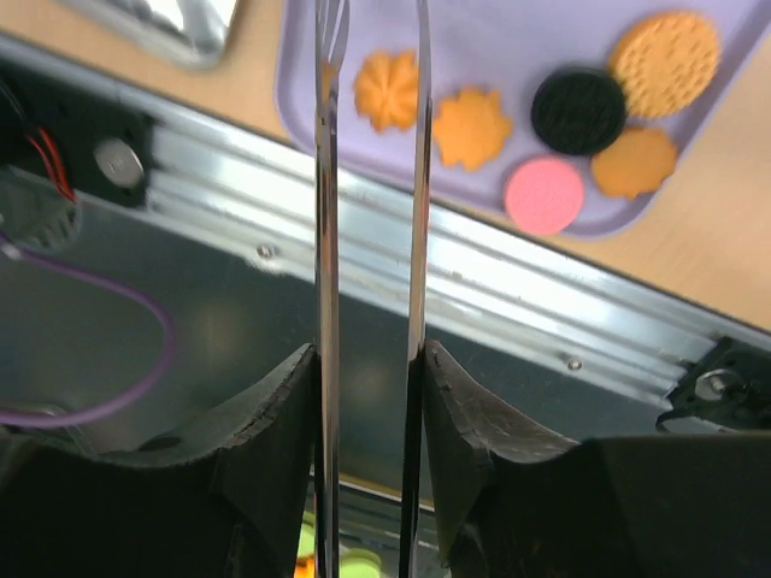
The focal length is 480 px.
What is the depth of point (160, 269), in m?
0.354
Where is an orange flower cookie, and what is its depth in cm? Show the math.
Pixel: (472, 129)
Edge pixels: (436, 144), (502, 114)
Size in pixels = √((502 - 436)² + (144 - 114)²) = 72 px
True size ≈ 3.7 cm
Distance = focal length · true size / size in pixels = 480 · 3.7 / 72 = 24.7 cm
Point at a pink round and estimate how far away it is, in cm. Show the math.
Pixel: (545, 187)
Edge pixels: (505, 195), (583, 195)
Size in pixels = 583 - 505 = 78 px
True size ≈ 4.4 cm
Distance = focal length · true size / size in pixels = 480 · 4.4 / 78 = 27.1 cm
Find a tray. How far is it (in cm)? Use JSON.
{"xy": [504, 45], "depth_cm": 24.1}
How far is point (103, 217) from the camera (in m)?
0.334
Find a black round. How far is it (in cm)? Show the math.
Pixel: (580, 105)
Edge pixels: (531, 111), (625, 111)
Size in pixels = 625 - 531 = 94 px
True size ≈ 4.5 cm
Distance = focal length · true size / size in pixels = 480 · 4.5 / 94 = 23.0 cm
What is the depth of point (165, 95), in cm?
28.1
